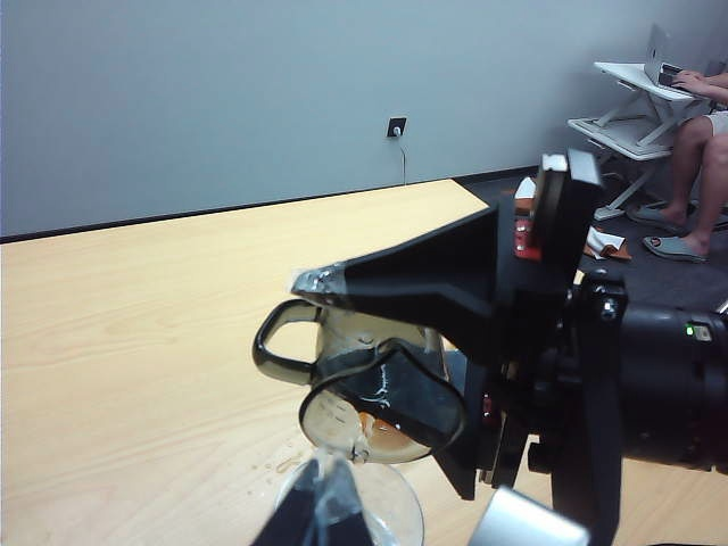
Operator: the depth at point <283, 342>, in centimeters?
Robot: 56.9 cm.
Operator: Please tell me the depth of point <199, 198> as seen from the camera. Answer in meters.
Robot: 2.055 m.
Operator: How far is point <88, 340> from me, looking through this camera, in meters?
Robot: 0.522 m.
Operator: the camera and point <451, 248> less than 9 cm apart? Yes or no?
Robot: No.
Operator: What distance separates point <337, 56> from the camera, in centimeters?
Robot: 199.7 cm.
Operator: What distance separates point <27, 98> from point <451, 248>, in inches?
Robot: 70.1 in.
